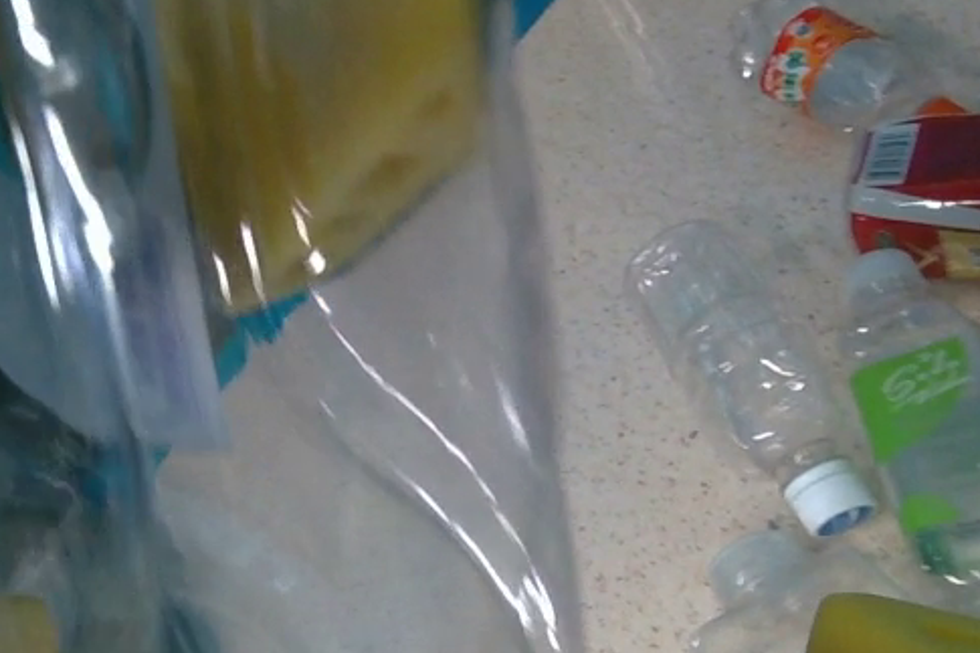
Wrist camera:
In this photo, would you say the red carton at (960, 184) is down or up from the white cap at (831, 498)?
up
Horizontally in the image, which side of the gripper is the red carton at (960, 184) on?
right
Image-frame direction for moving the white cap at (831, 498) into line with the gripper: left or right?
left
